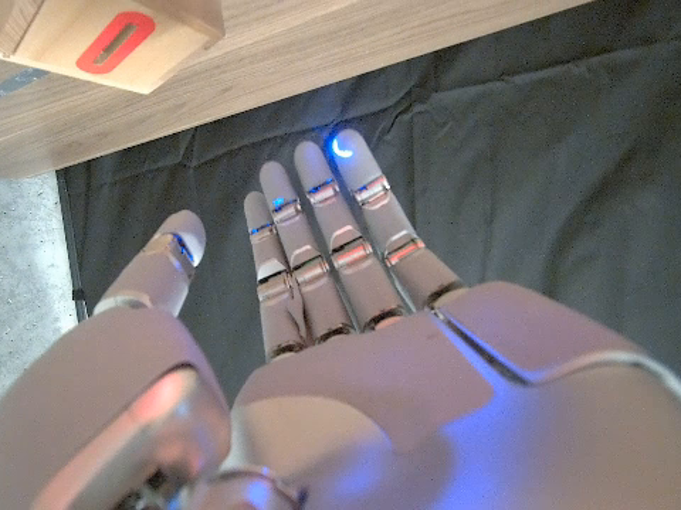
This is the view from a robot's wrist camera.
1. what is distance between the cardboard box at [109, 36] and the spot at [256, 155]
15.6 inches
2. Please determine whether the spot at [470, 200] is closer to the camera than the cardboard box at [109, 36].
No
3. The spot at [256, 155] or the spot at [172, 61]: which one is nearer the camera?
The spot at [172, 61]
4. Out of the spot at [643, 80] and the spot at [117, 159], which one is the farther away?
The spot at [117, 159]
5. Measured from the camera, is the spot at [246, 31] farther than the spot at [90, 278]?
No
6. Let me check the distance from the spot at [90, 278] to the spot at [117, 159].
10.9 inches
